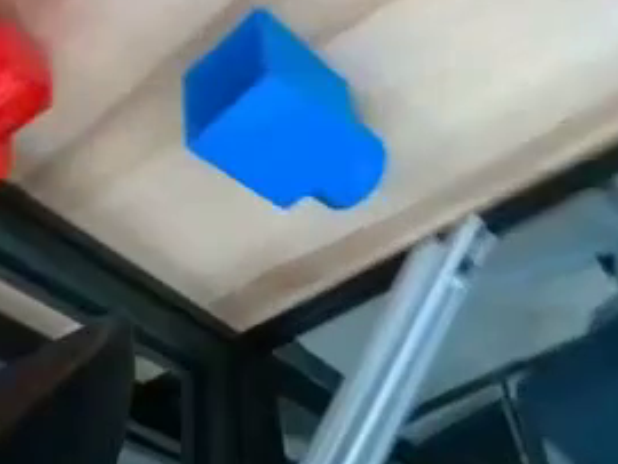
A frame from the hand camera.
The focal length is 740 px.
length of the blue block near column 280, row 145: 0.061 m.
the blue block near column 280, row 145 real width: 0.043 m.
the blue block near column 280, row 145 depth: 0.198 m.
